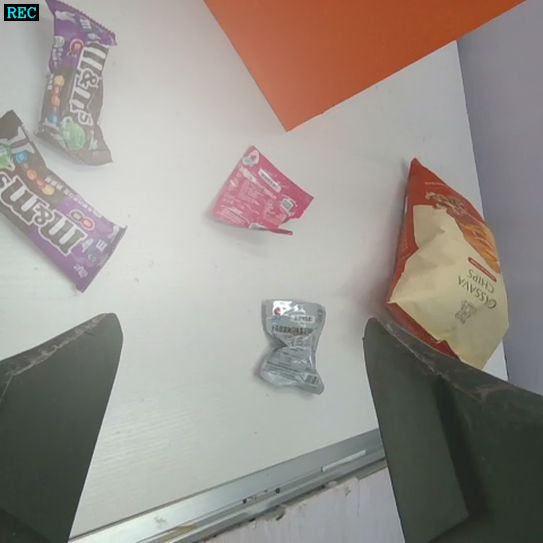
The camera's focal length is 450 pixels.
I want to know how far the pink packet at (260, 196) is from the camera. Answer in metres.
0.459
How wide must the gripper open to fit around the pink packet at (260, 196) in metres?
0.082
